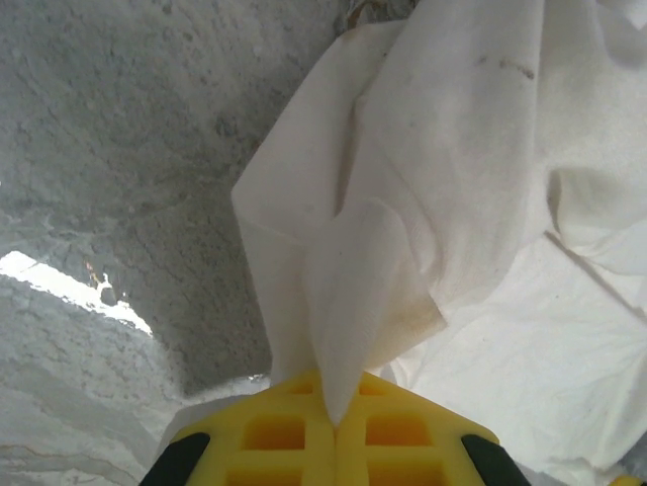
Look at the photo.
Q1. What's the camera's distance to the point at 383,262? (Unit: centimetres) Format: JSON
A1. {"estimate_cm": 9.2}

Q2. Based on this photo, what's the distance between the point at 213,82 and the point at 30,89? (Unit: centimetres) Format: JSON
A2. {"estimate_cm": 4.8}

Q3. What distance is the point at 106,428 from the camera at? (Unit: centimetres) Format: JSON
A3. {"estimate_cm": 14.9}

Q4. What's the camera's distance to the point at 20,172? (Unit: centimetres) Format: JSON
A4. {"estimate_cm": 10.9}

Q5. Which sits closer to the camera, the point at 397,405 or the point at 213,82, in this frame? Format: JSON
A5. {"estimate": "point at 397,405"}

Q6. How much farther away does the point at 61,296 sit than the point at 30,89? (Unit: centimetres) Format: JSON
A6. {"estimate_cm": 2.2}

